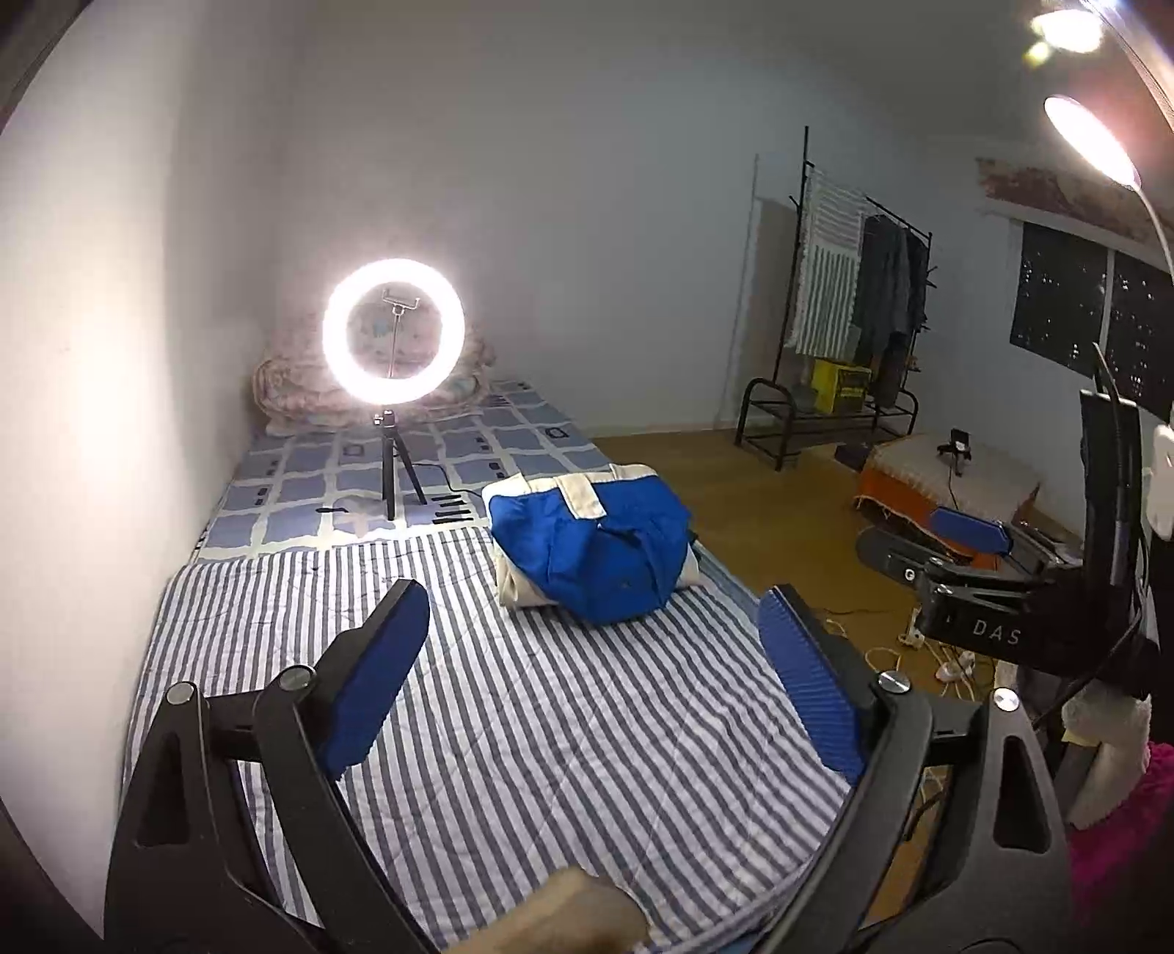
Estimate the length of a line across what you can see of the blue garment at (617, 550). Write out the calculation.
True size ≈ 28.5 cm
Opposite edges: (514, 564), (688, 541)
Size in the image = sqrt((688 - 514)^2 + (564 - 541)^2) = 176 px
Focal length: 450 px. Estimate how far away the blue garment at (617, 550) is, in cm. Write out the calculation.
Distance = focal length * true size / size in the image = 450 * 28.5 / 176 = 72.9 cm
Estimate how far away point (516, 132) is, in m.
1.499
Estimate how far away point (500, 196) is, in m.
1.601
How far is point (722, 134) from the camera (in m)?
1.870
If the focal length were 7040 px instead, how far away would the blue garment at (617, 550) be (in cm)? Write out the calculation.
Distance = focal length * true size / size in the image = 7040 * 28.5 / 176 = 1140.0 cm
